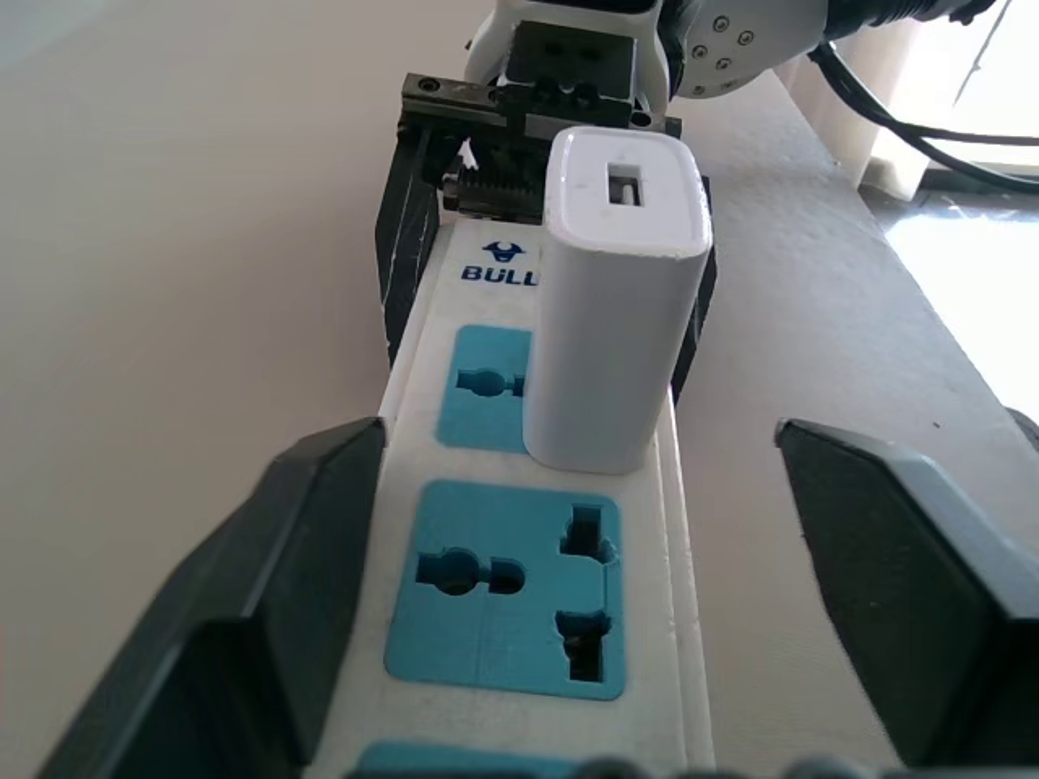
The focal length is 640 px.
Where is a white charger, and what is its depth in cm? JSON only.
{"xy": [625, 250], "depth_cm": 8.4}
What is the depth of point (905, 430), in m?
0.18
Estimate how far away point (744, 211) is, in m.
0.26
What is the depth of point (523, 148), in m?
0.19
